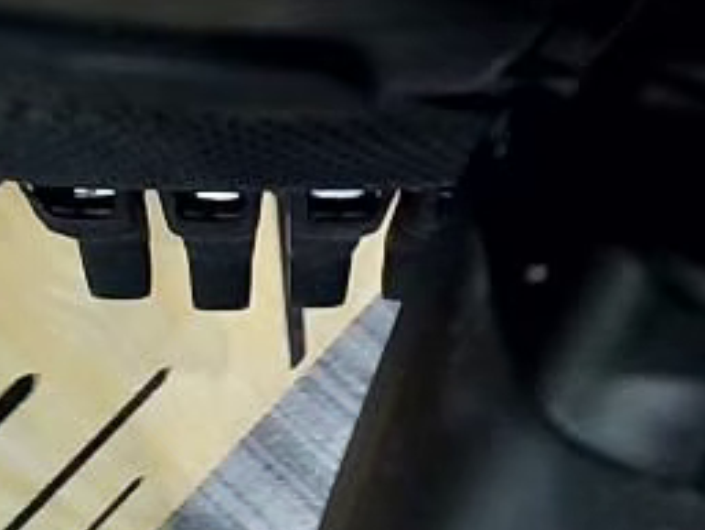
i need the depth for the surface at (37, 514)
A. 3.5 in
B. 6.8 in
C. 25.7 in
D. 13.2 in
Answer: D
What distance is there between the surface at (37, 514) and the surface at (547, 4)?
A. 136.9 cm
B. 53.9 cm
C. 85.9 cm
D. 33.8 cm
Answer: D
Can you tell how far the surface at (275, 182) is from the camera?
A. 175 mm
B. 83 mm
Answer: B
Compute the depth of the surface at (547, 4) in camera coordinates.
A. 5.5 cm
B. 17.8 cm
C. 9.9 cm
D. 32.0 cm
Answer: A
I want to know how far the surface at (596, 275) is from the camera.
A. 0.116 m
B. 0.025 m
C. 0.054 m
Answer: C
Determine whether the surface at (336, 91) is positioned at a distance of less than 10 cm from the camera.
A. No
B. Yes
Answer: B
